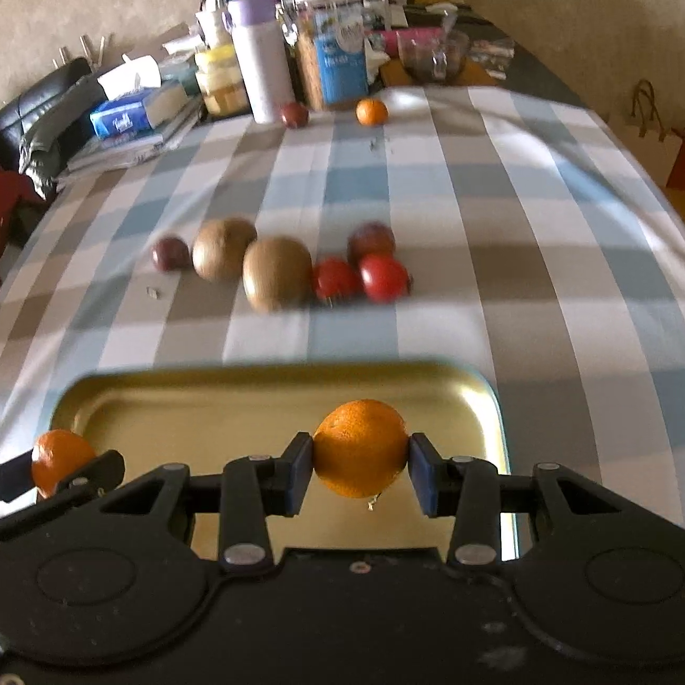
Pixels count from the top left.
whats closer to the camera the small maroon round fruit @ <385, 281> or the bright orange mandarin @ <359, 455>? Of the bright orange mandarin @ <359, 455> and the small maroon round fruit @ <385, 281>, the one nearer the lens is the bright orange mandarin.
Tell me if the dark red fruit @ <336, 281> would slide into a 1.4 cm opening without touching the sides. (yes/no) no
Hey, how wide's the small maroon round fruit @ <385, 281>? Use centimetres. The small maroon round fruit @ <385, 281> has a width of 3.2 cm.
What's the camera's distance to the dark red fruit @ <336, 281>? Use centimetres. The depth at the dark red fruit @ <336, 281> is 27.1 cm.
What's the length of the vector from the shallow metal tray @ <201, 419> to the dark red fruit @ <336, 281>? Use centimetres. The actual distance between the shallow metal tray @ <201, 419> and the dark red fruit @ <336, 281> is close to 13.3 cm.
